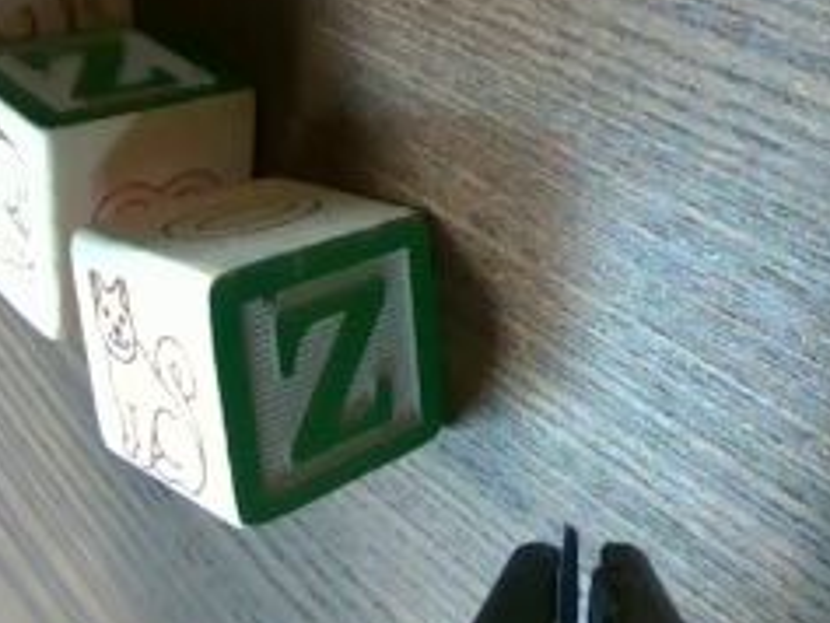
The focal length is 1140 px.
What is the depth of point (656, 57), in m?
0.108
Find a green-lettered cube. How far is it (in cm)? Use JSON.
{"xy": [253, 285], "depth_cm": 11.9}
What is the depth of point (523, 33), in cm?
11.8
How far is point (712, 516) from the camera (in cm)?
11.6
